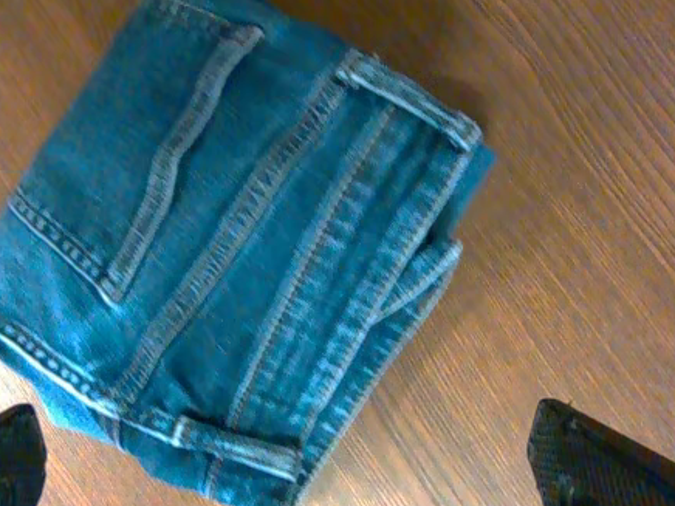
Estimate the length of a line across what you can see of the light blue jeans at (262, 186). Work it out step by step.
Actual span ≈ 21.5 cm
Edge pixels: (104, 440), (349, 47)
Span in the image = √((349 - 104)² + (440 - 47)²) = 463 px
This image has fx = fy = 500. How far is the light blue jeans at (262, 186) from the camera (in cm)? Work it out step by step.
Depth = focal length × actual span / span in the image = 500 × 21.5 / 463 = 23.2 cm
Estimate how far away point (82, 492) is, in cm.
30.7
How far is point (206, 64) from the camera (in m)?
0.228
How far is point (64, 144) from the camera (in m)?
0.257
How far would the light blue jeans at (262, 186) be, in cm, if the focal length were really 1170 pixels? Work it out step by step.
Depth = focal length × actual span / span in the image = 1170 × 21.5 / 463 = 54.3 cm
